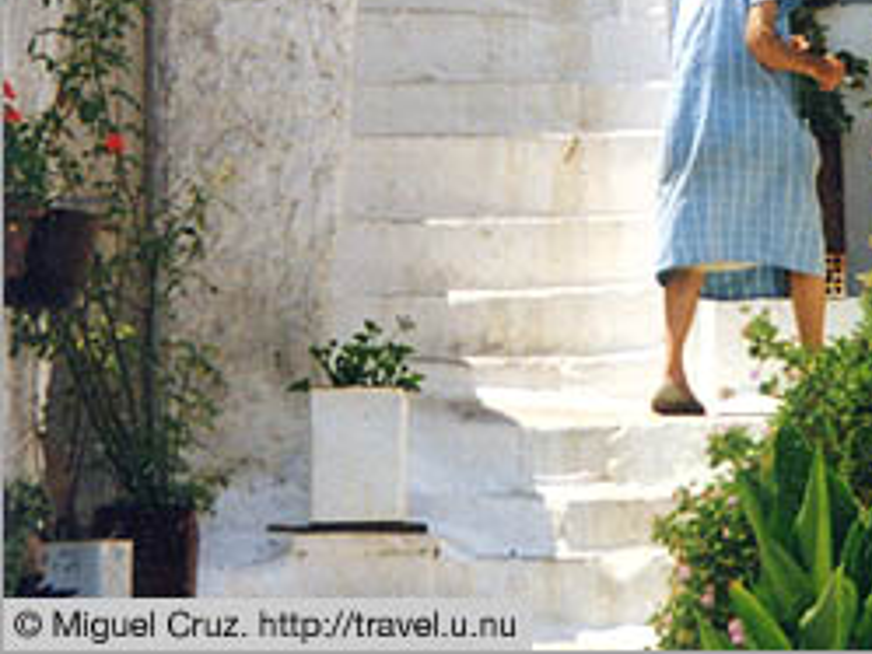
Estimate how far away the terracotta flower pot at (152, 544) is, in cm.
1882.8
